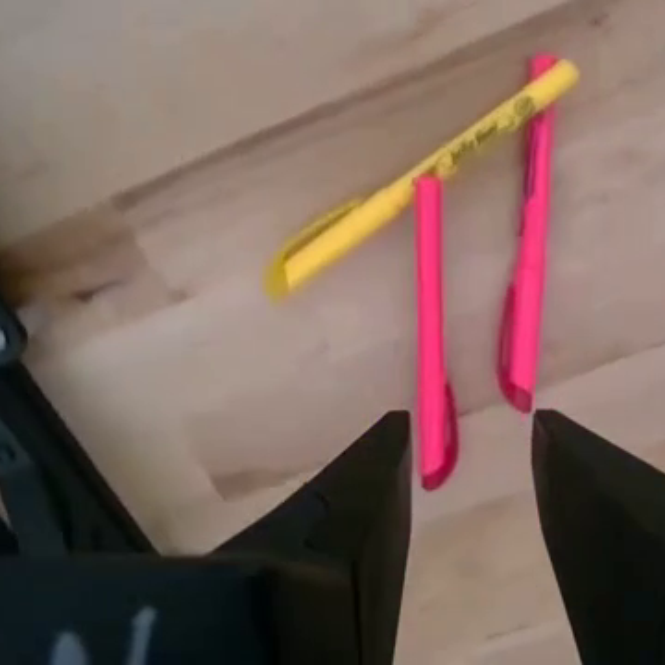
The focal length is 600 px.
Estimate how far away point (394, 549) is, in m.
0.083
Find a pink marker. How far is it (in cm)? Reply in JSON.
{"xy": [436, 396], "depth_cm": 24.3}
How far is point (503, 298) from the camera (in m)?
0.245
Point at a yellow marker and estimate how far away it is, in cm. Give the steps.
Position in the image: (340, 229)
Opposite edges: (267, 282), (573, 65)
Span in the image = sqrt((573 - 267)**2 + (282 - 65)**2) = 375 px
True span ~ 13.3 cm
Distance = focal length * true span / span in the image = 600 * 13.3 / 375 = 21.3 cm
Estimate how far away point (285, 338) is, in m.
0.248
